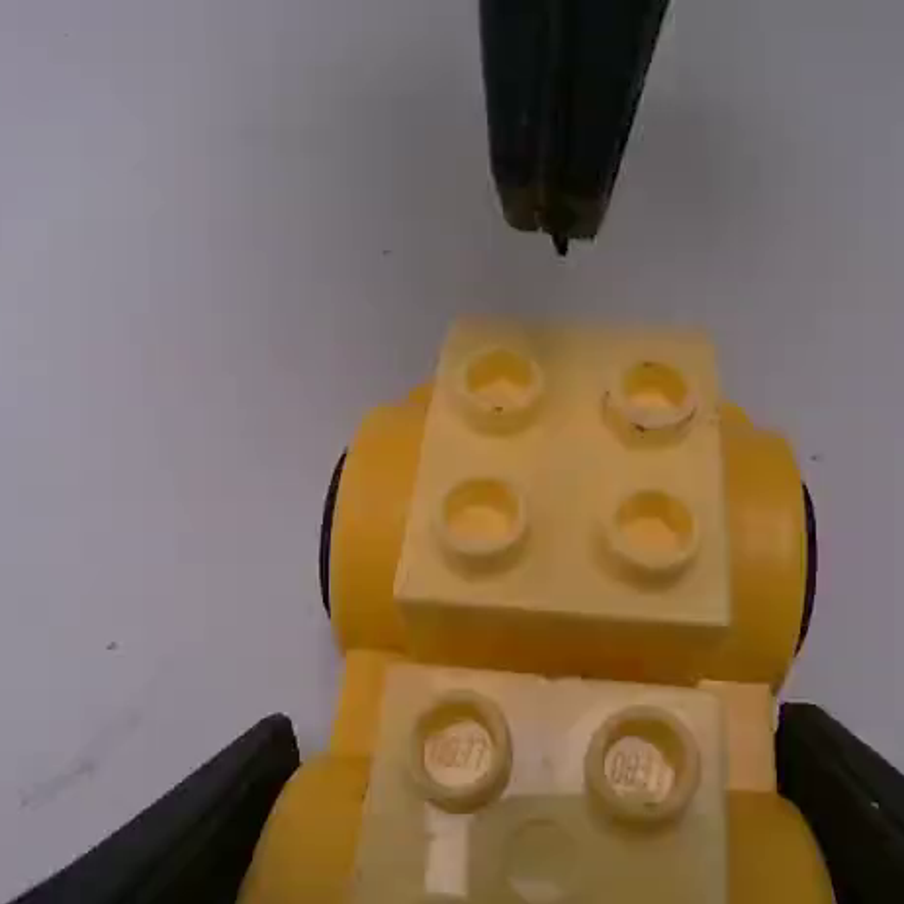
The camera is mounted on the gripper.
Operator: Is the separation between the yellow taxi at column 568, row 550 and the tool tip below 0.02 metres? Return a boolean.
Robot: false
